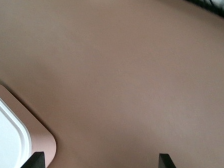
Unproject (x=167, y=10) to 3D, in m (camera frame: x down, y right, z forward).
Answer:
(-0.183, 0.139, 0.481)

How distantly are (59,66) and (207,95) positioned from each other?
371 millimetres

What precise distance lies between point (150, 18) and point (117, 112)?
25.0 centimetres

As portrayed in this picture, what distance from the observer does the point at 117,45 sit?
49.4 cm

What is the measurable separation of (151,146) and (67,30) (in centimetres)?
37.8

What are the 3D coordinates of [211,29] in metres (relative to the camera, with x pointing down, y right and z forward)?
(-0.127, 0.230, 0.442)

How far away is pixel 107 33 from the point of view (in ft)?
1.672

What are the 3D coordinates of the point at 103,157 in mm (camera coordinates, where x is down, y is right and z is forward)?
(167, -20, 434)

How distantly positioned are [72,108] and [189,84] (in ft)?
0.931

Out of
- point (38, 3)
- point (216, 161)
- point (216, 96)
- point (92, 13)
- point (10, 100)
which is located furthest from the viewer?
point (38, 3)

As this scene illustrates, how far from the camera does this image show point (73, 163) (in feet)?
1.471

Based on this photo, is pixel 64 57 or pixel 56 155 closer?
pixel 56 155

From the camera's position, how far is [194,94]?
1.365 ft

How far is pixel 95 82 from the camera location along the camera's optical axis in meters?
0.484

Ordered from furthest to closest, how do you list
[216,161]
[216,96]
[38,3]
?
[38,3], [216,96], [216,161]

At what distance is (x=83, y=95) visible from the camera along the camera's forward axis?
48.4 centimetres

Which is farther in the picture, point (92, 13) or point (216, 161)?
point (92, 13)

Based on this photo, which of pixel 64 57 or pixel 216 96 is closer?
pixel 216 96

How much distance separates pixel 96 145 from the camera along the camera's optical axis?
0.444m

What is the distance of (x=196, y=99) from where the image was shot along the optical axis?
412 mm

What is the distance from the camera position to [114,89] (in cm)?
46.7

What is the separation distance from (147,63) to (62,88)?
8.87 inches

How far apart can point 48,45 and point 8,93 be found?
0.547 feet
